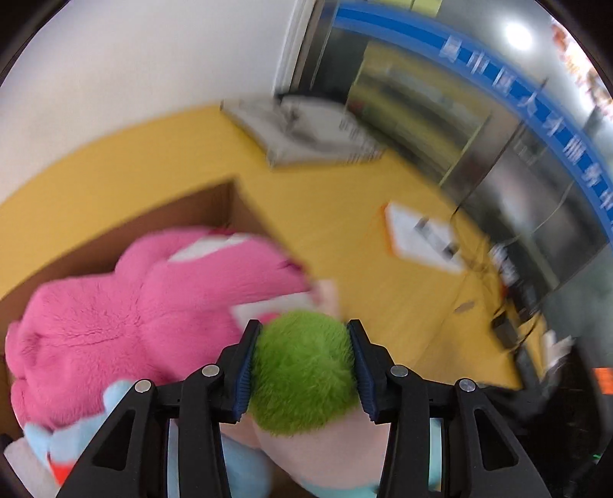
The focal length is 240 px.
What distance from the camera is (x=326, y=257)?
330 millimetres

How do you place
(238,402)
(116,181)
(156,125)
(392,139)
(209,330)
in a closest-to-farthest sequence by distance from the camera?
(238,402) → (209,330) → (116,181) → (156,125) → (392,139)

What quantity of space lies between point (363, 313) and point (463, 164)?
533mm

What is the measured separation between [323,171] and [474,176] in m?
0.430

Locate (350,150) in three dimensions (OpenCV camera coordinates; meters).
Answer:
(0.108, -0.264, 0.500)

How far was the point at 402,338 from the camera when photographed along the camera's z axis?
287mm

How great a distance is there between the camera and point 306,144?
0.455m

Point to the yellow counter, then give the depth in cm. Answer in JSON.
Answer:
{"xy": [345, 215], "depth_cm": 39.3}

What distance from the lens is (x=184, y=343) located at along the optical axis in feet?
0.381

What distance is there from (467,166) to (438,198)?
13.2 centimetres

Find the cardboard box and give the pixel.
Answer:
(215,203)

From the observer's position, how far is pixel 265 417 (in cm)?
7.6

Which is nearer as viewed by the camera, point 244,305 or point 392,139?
point 244,305

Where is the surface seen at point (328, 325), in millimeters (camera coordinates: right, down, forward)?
(10, 27, 100)

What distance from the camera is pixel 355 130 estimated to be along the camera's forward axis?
0.541 metres

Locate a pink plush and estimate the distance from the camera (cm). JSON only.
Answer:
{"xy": [134, 307], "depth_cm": 12.7}

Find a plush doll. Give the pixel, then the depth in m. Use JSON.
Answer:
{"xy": [307, 383], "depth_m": 0.078}

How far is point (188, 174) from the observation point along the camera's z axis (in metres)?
0.359

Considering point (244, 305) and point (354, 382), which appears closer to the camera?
point (354, 382)

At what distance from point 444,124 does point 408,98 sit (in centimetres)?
13.1

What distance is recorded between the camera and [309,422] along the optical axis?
0.073 meters
